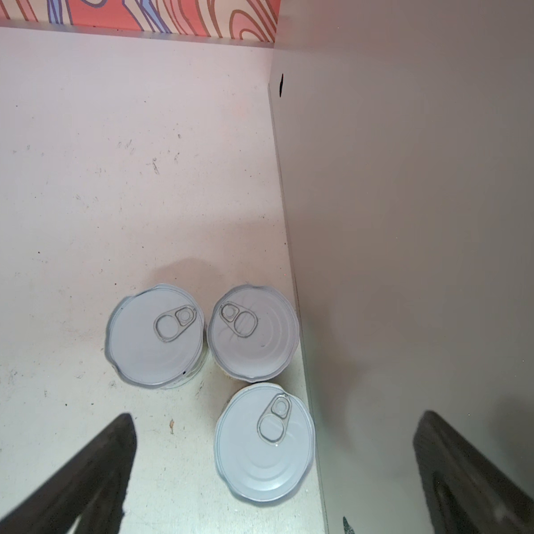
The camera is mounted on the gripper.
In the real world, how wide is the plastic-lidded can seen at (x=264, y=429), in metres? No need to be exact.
Close to 0.07 metres.

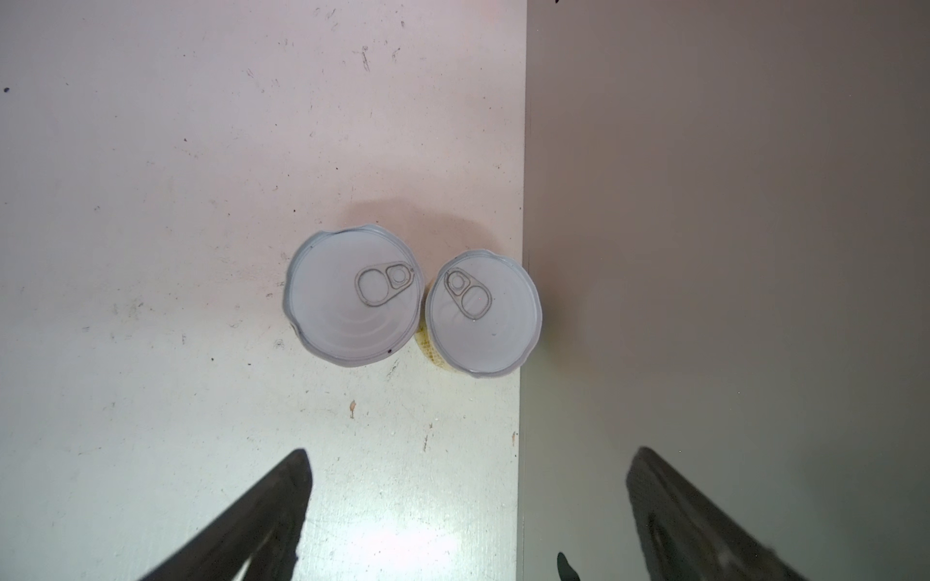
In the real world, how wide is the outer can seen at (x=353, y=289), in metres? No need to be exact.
Close to 0.07 metres.

